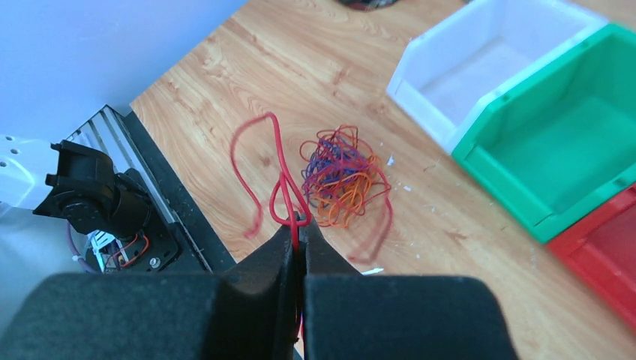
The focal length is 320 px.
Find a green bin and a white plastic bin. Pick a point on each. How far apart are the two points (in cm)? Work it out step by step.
Green bin: at (546, 148), depth ≈ 34.5 cm
White plastic bin: at (502, 37), depth ≈ 41.6 cm
Offset in the image plane ≈ 15.1 cm
Depth offset = 41.6 − 34.5 = 7.1 cm
Total distance = √(offset in the image plane² + depth offset²) = √(15.1² + 7.1²) = 16.7 cm
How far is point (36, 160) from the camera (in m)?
0.333
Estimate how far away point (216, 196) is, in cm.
46.2
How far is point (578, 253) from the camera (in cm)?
26.5
